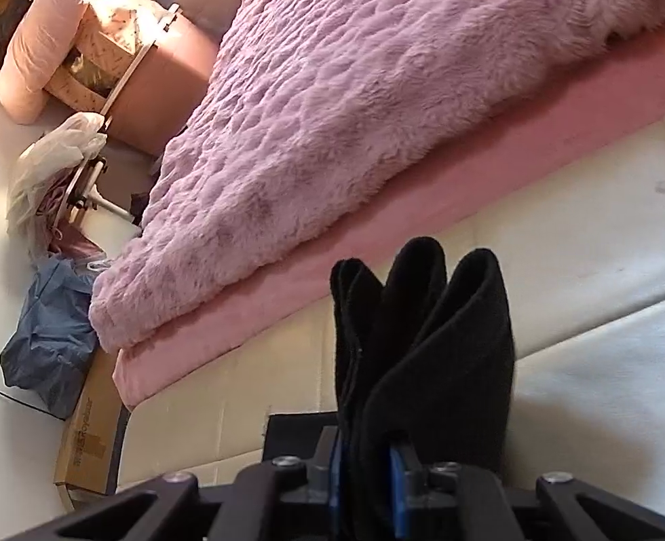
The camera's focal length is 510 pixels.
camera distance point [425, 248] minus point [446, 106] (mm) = -294
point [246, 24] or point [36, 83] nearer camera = point [246, 24]
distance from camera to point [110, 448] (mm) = 1465
